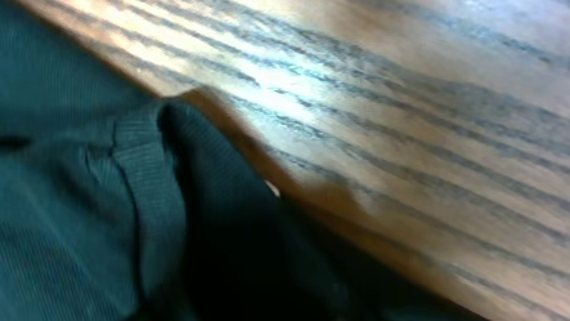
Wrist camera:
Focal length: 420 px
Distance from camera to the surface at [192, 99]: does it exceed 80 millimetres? yes
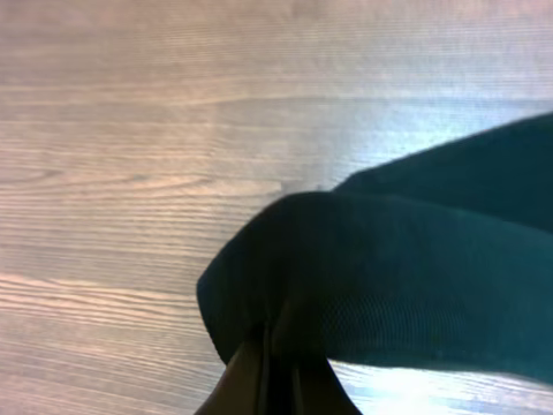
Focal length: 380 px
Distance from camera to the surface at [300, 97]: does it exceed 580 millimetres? no
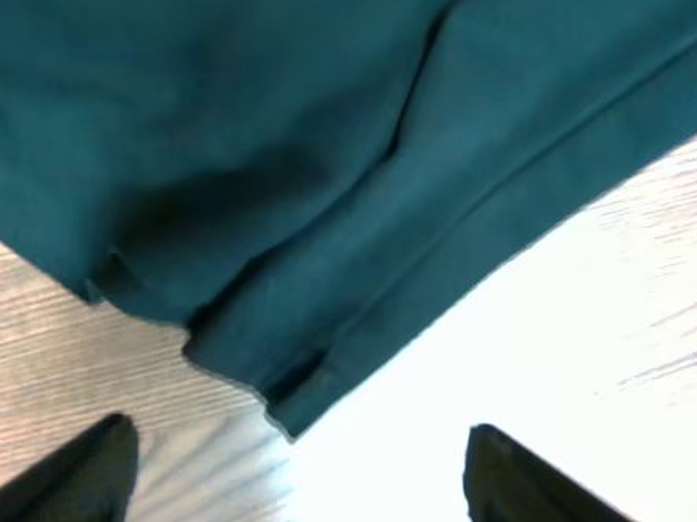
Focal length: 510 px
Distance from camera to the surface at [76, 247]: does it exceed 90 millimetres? yes
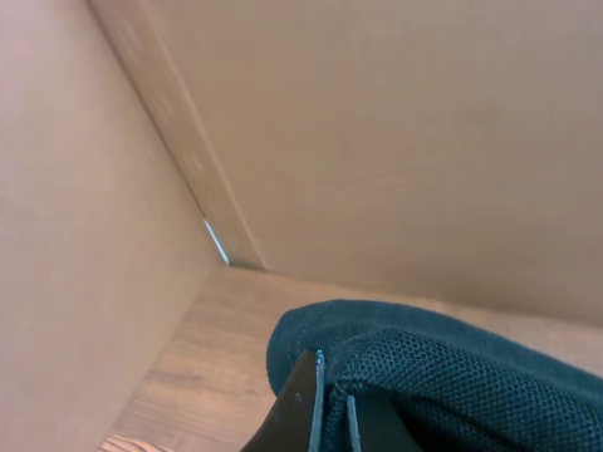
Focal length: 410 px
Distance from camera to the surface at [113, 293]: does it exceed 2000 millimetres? no
